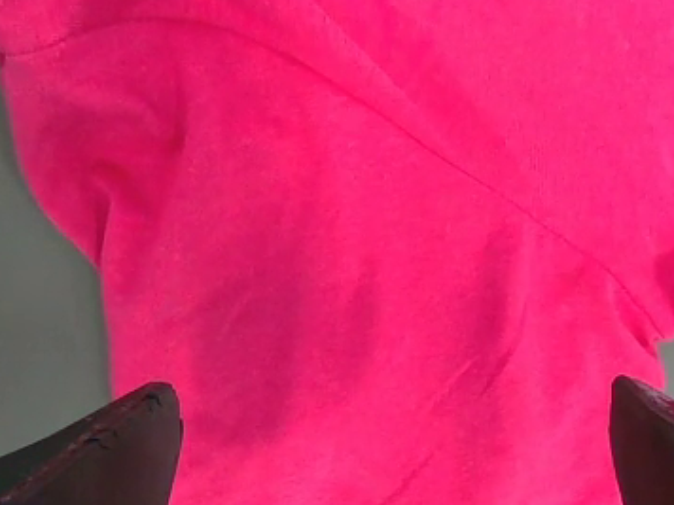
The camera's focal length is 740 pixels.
Of point (392, 220) and point (167, 413), the more remote from the camera is point (392, 220).
From where the picture was taken, point (390, 341) is about 210 millimeters away.
The Euclidean distance from point (392, 220) to point (67, 167) measures 86 millimeters.
Of point (139, 394) and point (451, 55), the one sitting further away is point (451, 55).
Measured point to point, point (390, 341) and point (256, 55) are 85 millimeters apart.
From the viewpoint of this photo, point (67, 167) is 191 millimeters away.
The camera sees point (256, 55) at a depth of 196 millimeters.
